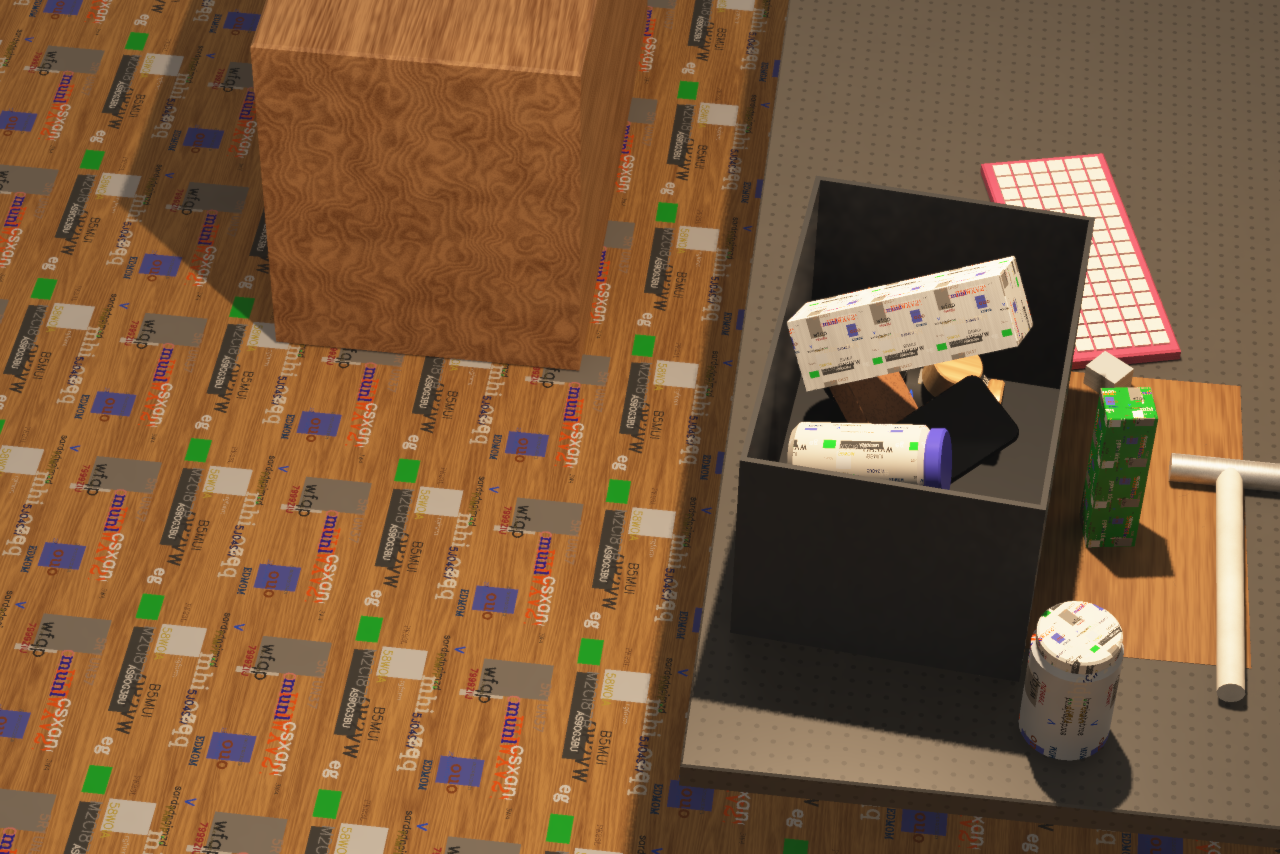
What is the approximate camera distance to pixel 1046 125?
3361 millimetres

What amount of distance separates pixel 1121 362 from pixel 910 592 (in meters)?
0.435

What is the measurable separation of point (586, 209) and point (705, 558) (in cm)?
47.7

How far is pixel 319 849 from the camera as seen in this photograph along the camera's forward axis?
361.2cm

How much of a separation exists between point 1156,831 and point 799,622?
35.9 centimetres

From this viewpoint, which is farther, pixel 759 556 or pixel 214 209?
pixel 214 209

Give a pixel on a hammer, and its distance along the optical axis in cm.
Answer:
[1228,552], 289.5 cm

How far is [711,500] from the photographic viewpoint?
4010 mm

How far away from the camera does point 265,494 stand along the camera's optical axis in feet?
13.136

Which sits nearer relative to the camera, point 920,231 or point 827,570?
point 827,570

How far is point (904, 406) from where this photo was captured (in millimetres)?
2905

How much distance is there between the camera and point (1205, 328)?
10.312 ft

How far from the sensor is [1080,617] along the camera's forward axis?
269.7cm

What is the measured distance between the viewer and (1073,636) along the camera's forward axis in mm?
2682

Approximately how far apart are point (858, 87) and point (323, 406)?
101.8cm

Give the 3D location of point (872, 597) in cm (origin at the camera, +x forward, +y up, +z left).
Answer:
(277.8, -14.9, -20.3)

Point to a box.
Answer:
(910, 324)

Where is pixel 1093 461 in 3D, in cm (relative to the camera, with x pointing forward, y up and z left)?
(288.2, -3.1, -41.0)
